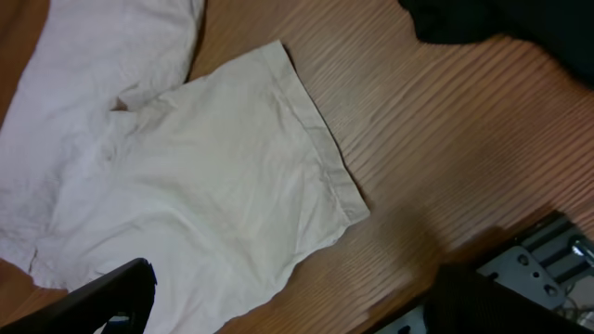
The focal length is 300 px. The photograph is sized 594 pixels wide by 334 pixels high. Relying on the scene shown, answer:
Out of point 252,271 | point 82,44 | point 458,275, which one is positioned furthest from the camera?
point 82,44

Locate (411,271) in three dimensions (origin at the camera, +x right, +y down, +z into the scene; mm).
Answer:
(141, 127, 361)

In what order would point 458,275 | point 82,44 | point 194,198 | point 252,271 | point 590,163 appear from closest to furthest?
point 458,275 < point 590,163 < point 252,271 < point 194,198 < point 82,44

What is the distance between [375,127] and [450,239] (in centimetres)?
15.6

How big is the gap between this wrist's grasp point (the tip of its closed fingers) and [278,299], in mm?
351

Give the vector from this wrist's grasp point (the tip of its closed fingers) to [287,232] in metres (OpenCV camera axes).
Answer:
(-0.009, 0.047, 0.276)

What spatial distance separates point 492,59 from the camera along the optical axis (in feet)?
1.05

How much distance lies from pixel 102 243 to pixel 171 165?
0.19 meters

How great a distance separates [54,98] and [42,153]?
99 mm

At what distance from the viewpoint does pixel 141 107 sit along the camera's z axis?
0.45 meters

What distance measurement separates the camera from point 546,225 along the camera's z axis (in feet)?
1.01

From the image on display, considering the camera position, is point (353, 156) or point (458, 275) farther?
point (353, 156)

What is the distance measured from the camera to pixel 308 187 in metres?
0.35

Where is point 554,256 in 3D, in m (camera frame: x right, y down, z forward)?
(0.263, 0.092, 0.302)

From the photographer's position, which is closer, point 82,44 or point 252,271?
point 252,271

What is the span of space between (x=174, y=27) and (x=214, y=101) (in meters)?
0.12

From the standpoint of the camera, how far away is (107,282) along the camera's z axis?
0.242 ft

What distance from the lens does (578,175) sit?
307 millimetres

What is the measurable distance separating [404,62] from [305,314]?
34.2cm

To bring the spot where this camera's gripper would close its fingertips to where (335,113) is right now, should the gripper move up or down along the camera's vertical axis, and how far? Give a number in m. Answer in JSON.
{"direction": "up", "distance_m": 0.099}

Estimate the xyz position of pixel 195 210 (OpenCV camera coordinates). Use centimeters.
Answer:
(-14.4, 6.5, 43.9)

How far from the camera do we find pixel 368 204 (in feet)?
1.21

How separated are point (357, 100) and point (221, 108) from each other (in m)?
0.18

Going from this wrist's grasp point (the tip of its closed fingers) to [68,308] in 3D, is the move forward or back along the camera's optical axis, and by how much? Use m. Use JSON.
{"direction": "back", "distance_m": 0.033}

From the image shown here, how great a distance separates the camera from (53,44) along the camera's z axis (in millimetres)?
495

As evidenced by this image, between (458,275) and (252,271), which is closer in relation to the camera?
(458,275)

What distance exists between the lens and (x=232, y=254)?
0.42 metres
